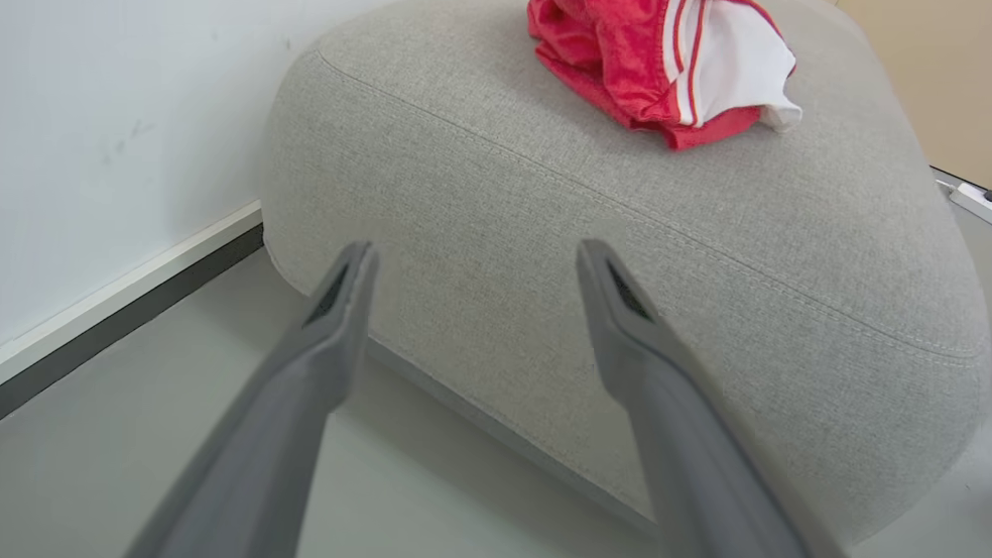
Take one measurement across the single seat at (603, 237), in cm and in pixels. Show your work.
True span ≈ 53.9 cm
Edges: (259, 195), (979, 284)
Span in pixels = √((979 − 259)² + (284 − 195)²) = 725 px
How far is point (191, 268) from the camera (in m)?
0.55
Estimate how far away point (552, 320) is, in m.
0.33
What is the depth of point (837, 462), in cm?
28.1
